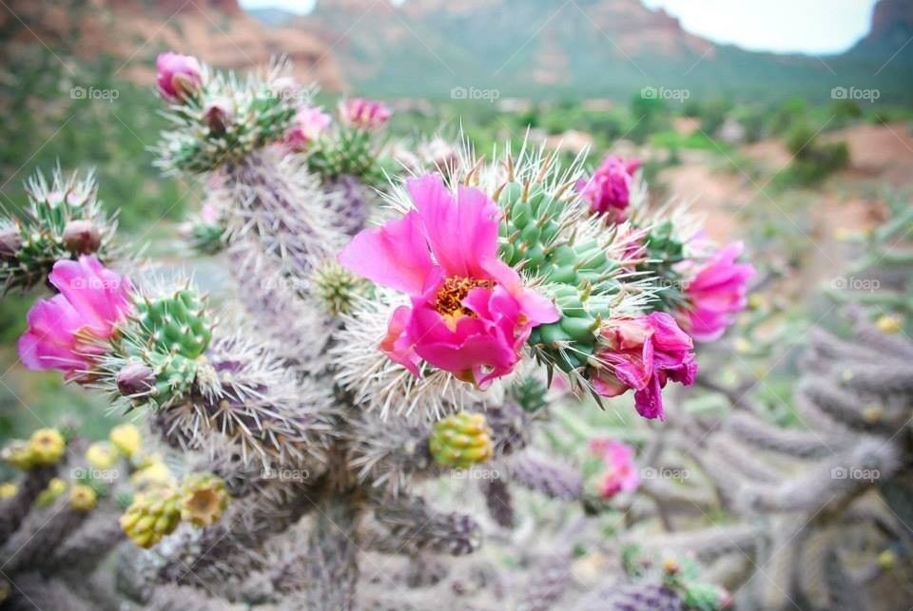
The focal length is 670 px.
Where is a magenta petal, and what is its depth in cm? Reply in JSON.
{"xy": [456, 224], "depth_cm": 20.8}
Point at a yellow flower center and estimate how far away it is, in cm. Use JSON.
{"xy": [456, 297], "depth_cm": 21.7}
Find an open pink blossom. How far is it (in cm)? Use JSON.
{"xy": [449, 284], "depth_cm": 21.7}
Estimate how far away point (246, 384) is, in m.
0.28
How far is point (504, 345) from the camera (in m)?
0.19
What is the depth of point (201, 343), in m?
0.27
